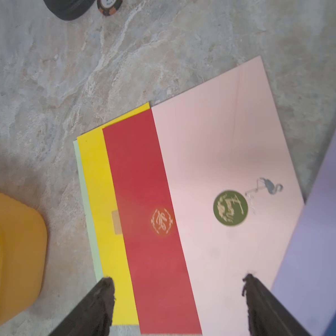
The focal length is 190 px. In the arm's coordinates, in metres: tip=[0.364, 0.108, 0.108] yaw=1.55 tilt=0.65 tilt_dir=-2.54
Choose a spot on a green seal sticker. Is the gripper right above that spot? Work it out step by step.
Green seal sticker: at (230, 207)
Spot straight below the gripper: (217, 239)
Error right in the image ≈ 0.013 m
Error up in the image ≈ 0.028 m
Image right, in the arm's axes = (cos(yaw), sin(yaw)) = (cos(1.55), sin(1.55)) = (0.021, 1.000)
Image up, in the arm's axes = (-sin(yaw), cos(yaw)) = (-1.000, 0.021)
Move = error right × image right + error up × image up = 0.013 × (0.021, 1.000) + 0.028 × (-1.000, 0.021) = (-0.028, 0.014) m
New position = tip + move = (0.364, 0.108) + (-0.028, 0.014) = (0.336, 0.122) m
Distance to move = √((-0.028)² + 0.014²) = 0.031 m
Lined up (within 0.02 m)? 0.031 ≥ 0.02, so no
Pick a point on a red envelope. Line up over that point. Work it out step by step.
Red envelope: at (149, 186)
Spot straight below the gripper: (217, 239)
Error right in the image ≈ -0.075 m
Error up in the image ≈ 0.045 m
Image right, in the arm's axes = (cos(yaw), sin(yaw)) = (cos(1.55), sin(1.55)) = (0.021, 1.000)
Image up, in the arm's axes = (-sin(yaw), cos(yaw)) = (-1.000, 0.021)
Move = error right × image right + error up × image up = -0.075 × (0.021, 1.000) + 0.045 × (-1.000, 0.021) = (-0.047, -0.074) m
New position = tip + move = (0.364, 0.108) + (-0.047, -0.074) = (0.317, 0.034) m
Distance to move = √((-0.047)² + (-0.074)²) = 0.088 m
Already lined up (within 0.02 m)? 0.088 ≥ 0.02, so no
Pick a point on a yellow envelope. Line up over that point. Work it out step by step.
Yellow envelope: at (95, 174)
Spot straight below the gripper: (217, 239)
Error right in the image ≈ -0.156 m
Error up in the image ≈ 0.060 m
Image right, in the arm's axes = (cos(yaw), sin(yaw)) = (cos(1.55), sin(1.55)) = (0.021, 1.000)
Image up, in the arm's axes = (-sin(yaw), cos(yaw)) = (-1.000, 0.021)
Move = error right × image right + error up × image up = -0.156 × (0.021, 1.000) + 0.060 × (-1.000, 0.021) = (-0.063, -0.155) m
New position = tip + move = (0.364, 0.108) + (-0.063, -0.155) = (0.301, -0.047) m
Distance to move = √((-0.063)² + (-0.155)²) = 0.167 m
Already lined up (within 0.02 m)? 0.167 ≥ 0.02, so no
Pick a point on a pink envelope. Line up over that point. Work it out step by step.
Pink envelope: at (222, 152)
Spot straight below the gripper: (217, 239)
Error right in the image ≈ 0.006 m
Error up in the image ≈ 0.077 m
Image right, in the arm's axes = (cos(yaw), sin(yaw)) = (cos(1.55), sin(1.55)) = (0.021, 1.000)
Image up, in the arm's axes = (-sin(yaw), cos(yaw)) = (-1.000, 0.021)
Move = error right × image right + error up × image up = 0.006 × (0.021, 1.000) + 0.077 × (-1.000, 0.021) = (-0.077, 0.008) m
New position = tip + move = (0.364, 0.108) + (-0.077, 0.008) = (0.287, 0.116) m
Distance to move = √((-0.077)² + 0.008²) = 0.077 m
Already lined up (within 0.02 m)? 0.077 ≥ 0.02, so no
